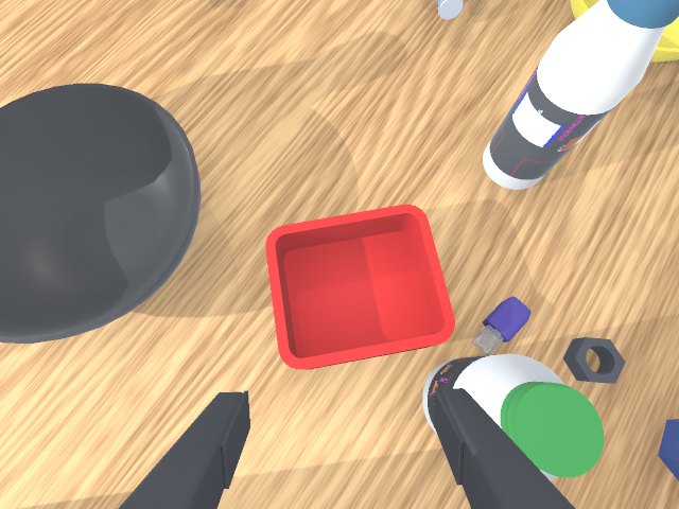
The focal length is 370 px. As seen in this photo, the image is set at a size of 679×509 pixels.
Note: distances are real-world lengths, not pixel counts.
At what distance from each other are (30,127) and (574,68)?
12.89 inches

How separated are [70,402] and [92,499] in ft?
0.19

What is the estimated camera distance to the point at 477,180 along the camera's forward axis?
0.902 feet

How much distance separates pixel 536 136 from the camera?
21.8 centimetres

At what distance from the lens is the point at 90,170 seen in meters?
0.27

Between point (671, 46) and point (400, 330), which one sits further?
point (671, 46)

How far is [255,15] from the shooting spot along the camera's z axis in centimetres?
32.7

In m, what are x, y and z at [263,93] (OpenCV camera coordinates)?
(-0.062, -0.131, 0.302)

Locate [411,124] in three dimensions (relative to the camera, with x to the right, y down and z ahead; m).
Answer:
(0.056, -0.102, 0.290)

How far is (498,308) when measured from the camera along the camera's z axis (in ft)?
0.78

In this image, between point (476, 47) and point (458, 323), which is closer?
point (458, 323)

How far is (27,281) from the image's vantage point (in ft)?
0.80

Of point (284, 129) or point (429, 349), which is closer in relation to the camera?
point (429, 349)

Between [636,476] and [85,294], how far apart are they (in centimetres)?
35.9

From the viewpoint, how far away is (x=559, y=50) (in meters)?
0.18

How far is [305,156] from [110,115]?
0.445ft

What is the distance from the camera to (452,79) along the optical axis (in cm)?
30.3
